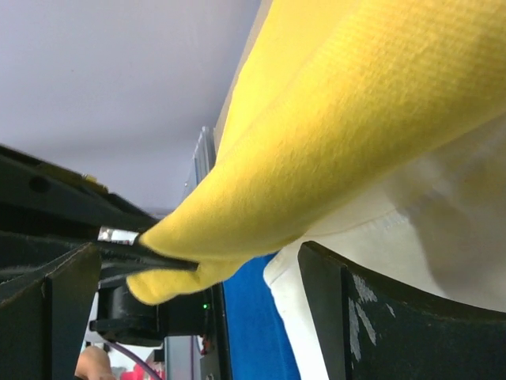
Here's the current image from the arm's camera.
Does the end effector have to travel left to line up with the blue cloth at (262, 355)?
nope
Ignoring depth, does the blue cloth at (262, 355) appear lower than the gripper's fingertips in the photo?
yep
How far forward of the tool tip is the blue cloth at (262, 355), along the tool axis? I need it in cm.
4.2 cm
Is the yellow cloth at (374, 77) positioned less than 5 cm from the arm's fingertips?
nope
